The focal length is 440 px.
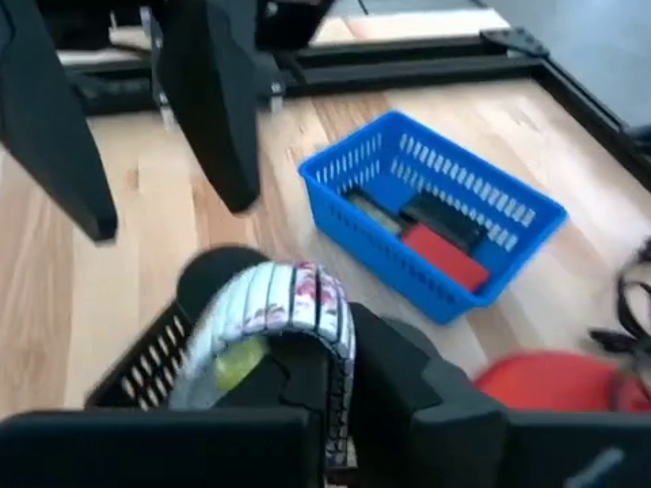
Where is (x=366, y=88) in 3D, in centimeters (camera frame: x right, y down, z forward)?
(4.4, -16.8, 48.2)

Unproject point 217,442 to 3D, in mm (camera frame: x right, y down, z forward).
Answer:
(-9, 16, 35)

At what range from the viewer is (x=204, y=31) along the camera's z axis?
0.107m

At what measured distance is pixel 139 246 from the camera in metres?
0.324

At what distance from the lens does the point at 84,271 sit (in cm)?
30.5

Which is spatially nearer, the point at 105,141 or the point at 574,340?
the point at 574,340

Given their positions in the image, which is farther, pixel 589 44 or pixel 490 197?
pixel 589 44

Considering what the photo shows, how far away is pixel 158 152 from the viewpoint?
39.3 centimetres

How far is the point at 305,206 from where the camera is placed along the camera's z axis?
367 mm

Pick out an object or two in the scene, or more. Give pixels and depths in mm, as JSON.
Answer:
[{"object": "blue basket", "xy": [440, 210], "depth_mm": 349}]

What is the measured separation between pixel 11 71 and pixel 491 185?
0.313 meters

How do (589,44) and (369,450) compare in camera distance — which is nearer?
(369,450)

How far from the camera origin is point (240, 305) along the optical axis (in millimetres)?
84

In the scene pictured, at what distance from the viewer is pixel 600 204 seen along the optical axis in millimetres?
400

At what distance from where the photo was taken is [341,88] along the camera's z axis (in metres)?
0.473

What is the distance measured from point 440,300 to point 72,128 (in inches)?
9.62

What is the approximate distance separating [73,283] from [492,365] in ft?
0.922

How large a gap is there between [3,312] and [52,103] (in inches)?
10.43
